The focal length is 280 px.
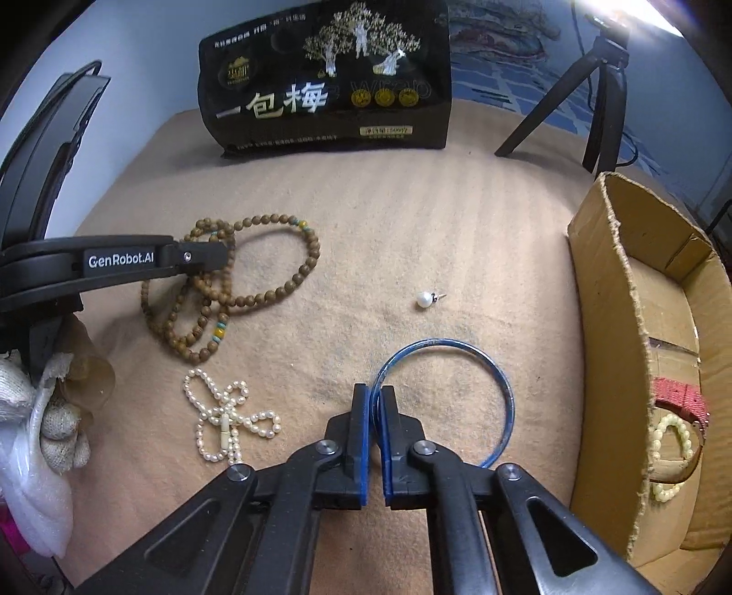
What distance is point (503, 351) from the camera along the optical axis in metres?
0.14

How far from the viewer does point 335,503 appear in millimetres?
65

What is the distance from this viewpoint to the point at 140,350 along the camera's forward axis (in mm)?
153

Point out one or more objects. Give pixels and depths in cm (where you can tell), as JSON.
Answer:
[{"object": "thin blue bangle", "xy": [503, 389]}, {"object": "red band", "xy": [677, 398]}, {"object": "tripod", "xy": [600, 92]}, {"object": "pearl earring", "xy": [424, 300], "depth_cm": 15.0}, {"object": "open cardboard box", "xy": [604, 321], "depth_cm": 10.8}, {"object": "black snack bag", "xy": [330, 78], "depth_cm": 17.6}]

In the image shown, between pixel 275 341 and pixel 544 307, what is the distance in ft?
0.53

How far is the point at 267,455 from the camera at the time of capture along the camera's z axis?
123 millimetres

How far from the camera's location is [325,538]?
102 mm

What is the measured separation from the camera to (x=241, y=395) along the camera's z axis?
0.451 feet

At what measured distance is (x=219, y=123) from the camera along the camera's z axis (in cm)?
20.0

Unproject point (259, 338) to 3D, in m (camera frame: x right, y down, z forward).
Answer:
(-0.062, 0.012, 0.152)

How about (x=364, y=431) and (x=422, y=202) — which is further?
(x=422, y=202)

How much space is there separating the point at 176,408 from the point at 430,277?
6.82 inches

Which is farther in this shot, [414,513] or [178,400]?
[178,400]

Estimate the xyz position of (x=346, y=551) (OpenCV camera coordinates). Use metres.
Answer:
(-0.010, 0.110, 0.099)

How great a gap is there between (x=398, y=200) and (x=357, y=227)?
0.04 meters

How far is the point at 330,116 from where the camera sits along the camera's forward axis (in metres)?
0.20

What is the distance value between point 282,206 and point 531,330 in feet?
0.64

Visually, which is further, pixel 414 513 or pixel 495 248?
pixel 495 248
